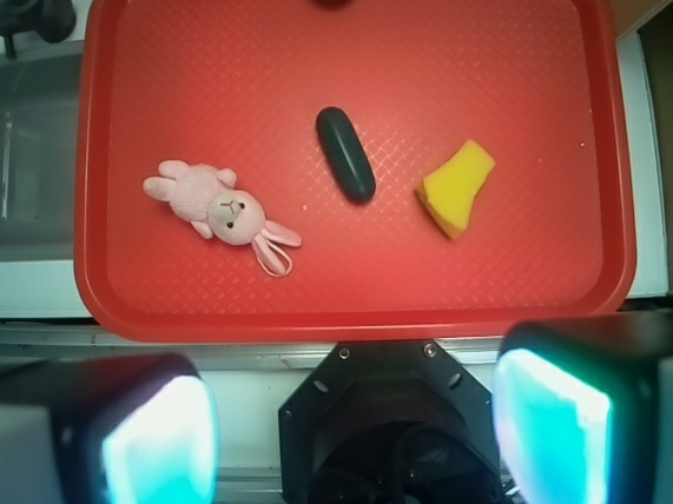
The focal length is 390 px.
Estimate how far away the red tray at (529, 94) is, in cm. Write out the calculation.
True size ≈ 40.7 cm
Edge pixels: (78, 148), (627, 148)
Size in pixels = 627 - 78 = 549 px
Distance from the camera = focal length * true size / size in pixels = 390 * 40.7 / 549 = 28.9 cm
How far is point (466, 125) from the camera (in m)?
0.293
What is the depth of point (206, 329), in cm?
26.9
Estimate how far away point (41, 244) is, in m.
0.284
